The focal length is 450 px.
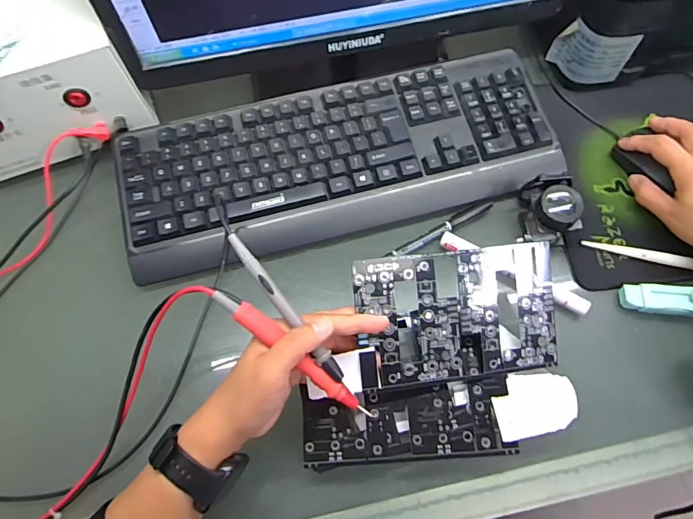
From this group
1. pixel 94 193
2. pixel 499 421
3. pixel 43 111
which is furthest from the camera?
pixel 94 193

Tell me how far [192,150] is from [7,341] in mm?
246

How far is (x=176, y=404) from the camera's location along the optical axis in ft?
1.298

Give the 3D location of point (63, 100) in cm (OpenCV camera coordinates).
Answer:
(-26.0, -14.7, 42.6)

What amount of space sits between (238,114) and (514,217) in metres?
0.299

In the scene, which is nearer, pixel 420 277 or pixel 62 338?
pixel 420 277

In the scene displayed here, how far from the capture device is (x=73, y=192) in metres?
0.470

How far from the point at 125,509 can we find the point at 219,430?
7.8cm

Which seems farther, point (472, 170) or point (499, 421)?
point (472, 170)

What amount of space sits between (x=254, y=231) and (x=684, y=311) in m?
0.390

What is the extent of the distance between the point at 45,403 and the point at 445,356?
36.1cm

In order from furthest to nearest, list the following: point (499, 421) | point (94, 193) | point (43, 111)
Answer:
point (94, 193) > point (43, 111) > point (499, 421)

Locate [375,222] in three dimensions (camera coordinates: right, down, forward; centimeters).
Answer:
(2.9, -3.7, 45.1)

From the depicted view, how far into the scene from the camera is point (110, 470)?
14.60 inches

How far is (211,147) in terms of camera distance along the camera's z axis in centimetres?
45.1

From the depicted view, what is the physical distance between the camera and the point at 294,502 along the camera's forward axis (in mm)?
364

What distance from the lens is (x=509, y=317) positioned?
37.1 centimetres

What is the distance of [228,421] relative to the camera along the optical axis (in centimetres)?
30.8

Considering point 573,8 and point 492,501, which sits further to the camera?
point 573,8

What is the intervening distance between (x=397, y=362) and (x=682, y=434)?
24.7 centimetres

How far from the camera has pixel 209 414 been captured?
0.315 meters

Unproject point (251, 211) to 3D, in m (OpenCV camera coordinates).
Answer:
(-0.089, -0.045, 0.430)

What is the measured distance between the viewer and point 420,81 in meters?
0.474
